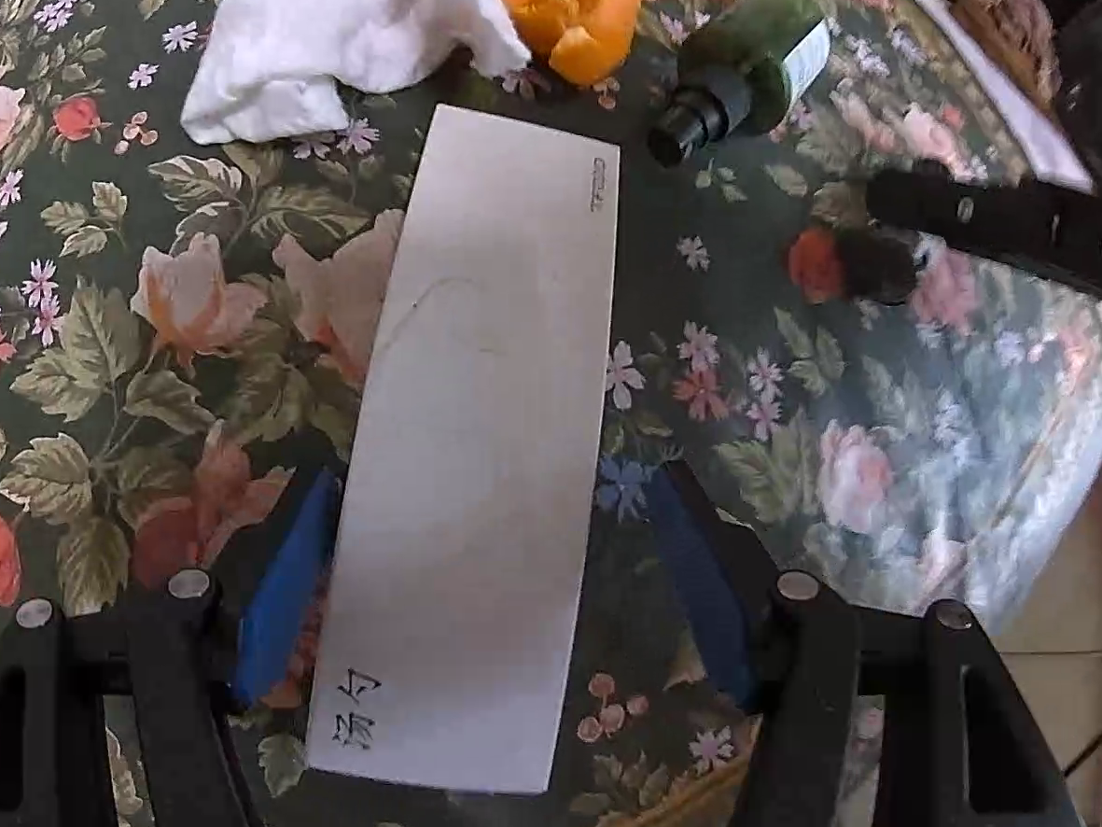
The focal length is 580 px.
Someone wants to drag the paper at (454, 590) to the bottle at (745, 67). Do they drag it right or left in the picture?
right
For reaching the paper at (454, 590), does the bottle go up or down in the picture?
down
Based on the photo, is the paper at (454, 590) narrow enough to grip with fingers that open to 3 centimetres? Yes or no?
no
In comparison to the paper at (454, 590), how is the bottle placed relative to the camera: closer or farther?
farther
